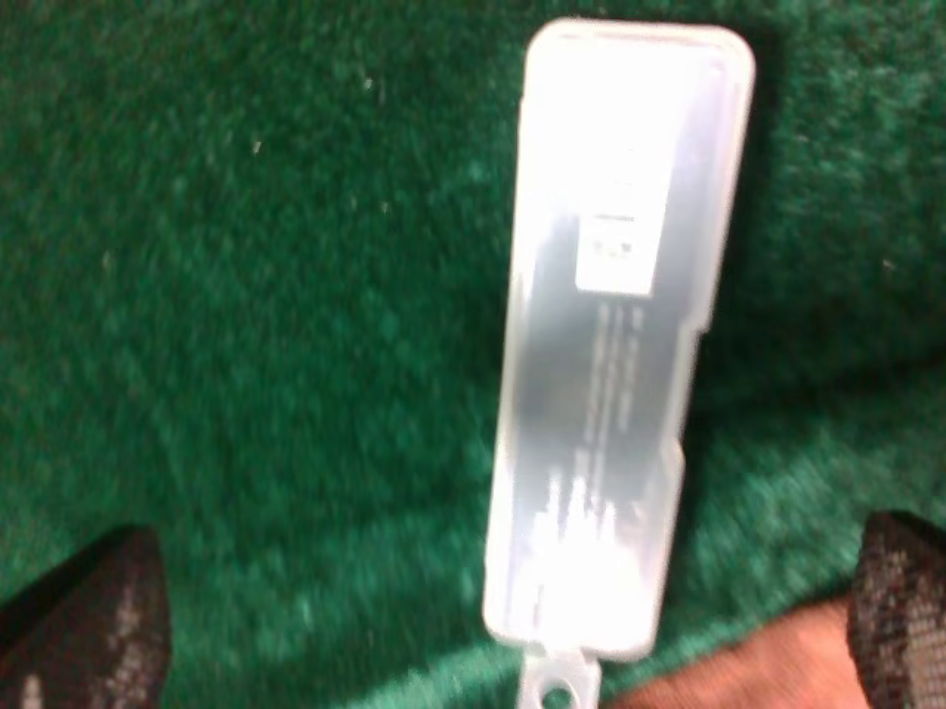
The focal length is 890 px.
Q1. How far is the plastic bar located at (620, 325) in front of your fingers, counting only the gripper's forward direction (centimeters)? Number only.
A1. 5.0

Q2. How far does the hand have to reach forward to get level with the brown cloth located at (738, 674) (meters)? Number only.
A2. 0.053

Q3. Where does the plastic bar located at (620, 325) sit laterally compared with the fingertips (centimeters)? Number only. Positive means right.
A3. 2.2

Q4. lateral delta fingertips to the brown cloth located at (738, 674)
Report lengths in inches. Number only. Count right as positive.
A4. 2.1

